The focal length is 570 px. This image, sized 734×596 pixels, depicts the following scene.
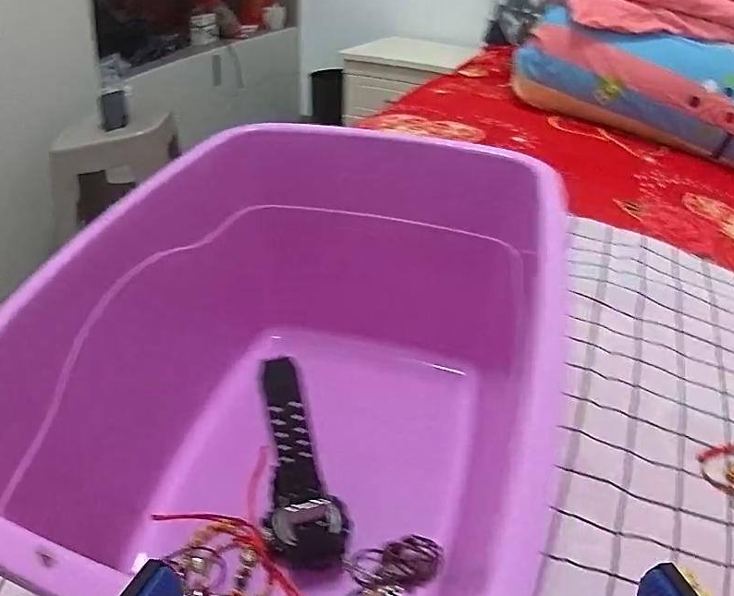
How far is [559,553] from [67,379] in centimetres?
31.5

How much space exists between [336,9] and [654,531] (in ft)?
7.409

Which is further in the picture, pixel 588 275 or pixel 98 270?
pixel 588 275

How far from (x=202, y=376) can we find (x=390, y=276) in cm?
16.4

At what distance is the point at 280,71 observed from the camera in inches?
86.58

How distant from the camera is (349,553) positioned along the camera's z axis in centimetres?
32.7

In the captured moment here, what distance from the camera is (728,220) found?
0.797 m

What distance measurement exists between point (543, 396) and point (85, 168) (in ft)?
4.136

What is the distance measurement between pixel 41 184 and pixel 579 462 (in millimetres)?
1513

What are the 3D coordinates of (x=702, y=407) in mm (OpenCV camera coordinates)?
(300, 87, 438)

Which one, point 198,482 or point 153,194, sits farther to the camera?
point 198,482

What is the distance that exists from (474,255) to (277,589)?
0.270m

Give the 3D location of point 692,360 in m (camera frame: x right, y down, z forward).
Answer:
(0.319, 0.051, 0.490)

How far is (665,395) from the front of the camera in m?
0.447

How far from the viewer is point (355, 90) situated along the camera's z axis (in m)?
1.826

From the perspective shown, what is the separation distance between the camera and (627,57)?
3.132ft

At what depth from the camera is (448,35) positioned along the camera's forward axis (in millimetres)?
1979

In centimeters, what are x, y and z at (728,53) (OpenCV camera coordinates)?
(68.3, -52.4, 88.0)

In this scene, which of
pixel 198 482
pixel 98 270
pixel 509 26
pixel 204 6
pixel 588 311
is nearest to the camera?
pixel 98 270

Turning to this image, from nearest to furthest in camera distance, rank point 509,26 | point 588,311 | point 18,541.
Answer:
point 18,541, point 588,311, point 509,26

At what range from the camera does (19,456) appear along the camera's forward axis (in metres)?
0.234

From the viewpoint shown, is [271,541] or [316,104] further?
[316,104]

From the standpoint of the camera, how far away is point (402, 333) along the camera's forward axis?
1.544 ft
